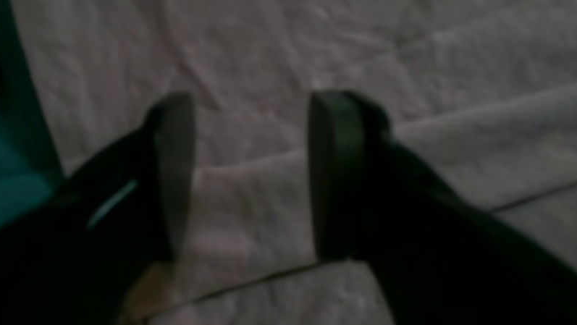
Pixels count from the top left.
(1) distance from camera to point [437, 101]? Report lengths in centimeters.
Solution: 17.2 cm
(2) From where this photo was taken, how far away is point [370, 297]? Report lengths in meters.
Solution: 0.167 m
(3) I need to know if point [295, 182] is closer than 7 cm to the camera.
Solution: no
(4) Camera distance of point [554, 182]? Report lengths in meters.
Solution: 0.174 m
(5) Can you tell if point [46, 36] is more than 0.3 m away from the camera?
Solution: no
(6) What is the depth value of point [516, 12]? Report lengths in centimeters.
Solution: 17.6 cm
